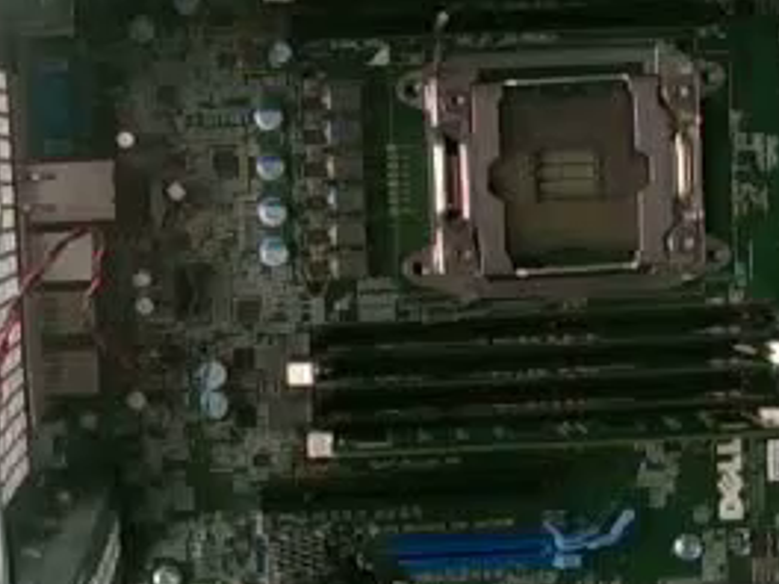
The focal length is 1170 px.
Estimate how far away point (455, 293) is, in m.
0.360
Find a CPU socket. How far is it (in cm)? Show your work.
Location: (565, 151)
Endpoints: (430, 179), (699, 167)
Span in the image = √((699 − 430)² + (179 − 167)²) = 269 px
True span ≈ 8.4 cm
Distance = focal length × true span / span in the image = 1170 × 8.4 / 269 = 36.5 cm
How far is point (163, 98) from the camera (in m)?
0.357
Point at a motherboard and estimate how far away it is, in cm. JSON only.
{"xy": [511, 249], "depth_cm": 35.9}
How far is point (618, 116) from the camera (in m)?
0.359
